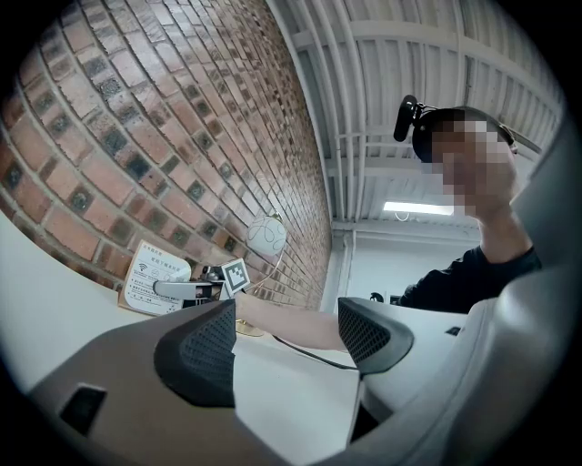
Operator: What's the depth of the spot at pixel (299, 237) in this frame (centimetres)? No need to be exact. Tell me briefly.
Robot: Its depth is about 106 cm.
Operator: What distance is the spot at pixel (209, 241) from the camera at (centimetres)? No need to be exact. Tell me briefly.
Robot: About 37 cm.
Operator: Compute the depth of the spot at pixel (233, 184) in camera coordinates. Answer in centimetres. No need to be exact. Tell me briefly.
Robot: Looks like 43 cm.
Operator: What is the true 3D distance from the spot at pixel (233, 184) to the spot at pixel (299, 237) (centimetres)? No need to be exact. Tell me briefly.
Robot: About 72 cm apart.
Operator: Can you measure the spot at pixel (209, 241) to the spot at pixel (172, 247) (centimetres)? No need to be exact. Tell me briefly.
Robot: Looks like 11 cm.
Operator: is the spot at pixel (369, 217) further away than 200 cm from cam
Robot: yes
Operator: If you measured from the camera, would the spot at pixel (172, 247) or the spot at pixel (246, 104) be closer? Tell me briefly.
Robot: It looks like the spot at pixel (172, 247) is nearer.
